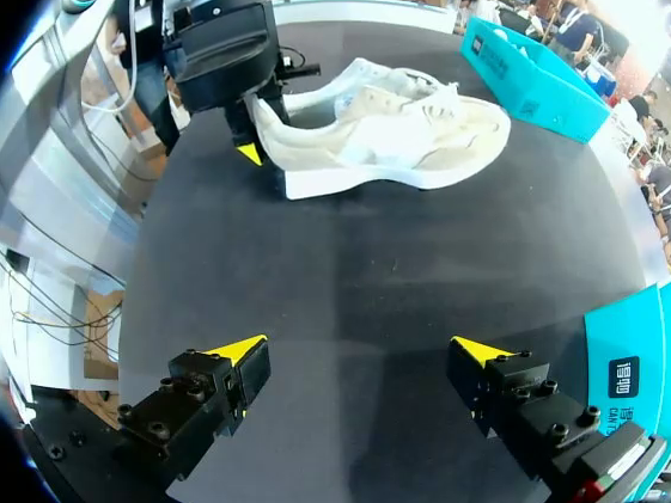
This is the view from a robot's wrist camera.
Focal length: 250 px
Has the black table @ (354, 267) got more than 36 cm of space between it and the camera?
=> No.
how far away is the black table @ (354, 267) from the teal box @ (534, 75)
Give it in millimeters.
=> 487
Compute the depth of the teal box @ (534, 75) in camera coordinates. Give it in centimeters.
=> 26.8
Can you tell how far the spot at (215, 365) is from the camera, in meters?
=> 0.069
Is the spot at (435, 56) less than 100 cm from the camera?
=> Yes.
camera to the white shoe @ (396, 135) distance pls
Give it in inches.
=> 8.8
